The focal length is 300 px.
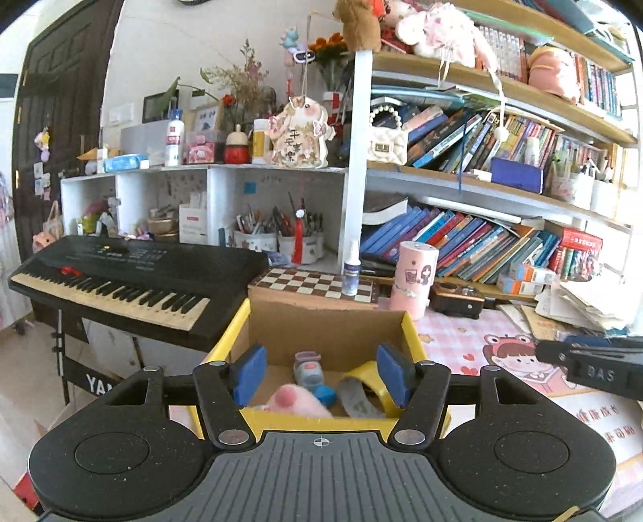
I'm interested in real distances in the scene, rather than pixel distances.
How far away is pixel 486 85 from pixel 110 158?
3.957 ft

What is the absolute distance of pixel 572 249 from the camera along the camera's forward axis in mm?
712

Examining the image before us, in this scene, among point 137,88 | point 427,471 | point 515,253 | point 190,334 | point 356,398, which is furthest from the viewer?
point 137,88

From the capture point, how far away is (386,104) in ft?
2.005

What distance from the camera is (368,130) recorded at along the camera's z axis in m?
0.621

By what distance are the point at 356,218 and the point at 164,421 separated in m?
0.669

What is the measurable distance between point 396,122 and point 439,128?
0.120 meters

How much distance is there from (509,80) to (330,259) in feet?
2.485

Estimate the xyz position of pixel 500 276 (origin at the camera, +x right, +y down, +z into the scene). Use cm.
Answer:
(50.7, 0.0, 75.0)

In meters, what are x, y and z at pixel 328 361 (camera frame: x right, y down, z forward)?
(0.008, 0.133, 0.454)

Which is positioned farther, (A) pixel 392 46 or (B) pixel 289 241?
(B) pixel 289 241

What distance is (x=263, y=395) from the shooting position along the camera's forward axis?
396 mm

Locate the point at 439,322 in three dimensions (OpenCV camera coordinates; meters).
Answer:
(0.261, 0.103, 0.630)

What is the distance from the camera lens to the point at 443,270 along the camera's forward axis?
0.791 meters

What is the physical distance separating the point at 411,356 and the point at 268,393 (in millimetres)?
206

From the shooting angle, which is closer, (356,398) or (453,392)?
(453,392)

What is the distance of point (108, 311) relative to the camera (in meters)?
0.535

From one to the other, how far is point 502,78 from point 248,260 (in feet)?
2.671

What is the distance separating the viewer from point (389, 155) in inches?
25.59

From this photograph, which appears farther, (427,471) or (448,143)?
(448,143)

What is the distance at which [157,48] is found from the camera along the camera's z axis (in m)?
0.831

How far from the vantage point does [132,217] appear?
92.1 cm

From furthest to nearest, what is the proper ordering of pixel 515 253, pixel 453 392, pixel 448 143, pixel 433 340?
pixel 515 253 > pixel 448 143 > pixel 433 340 > pixel 453 392
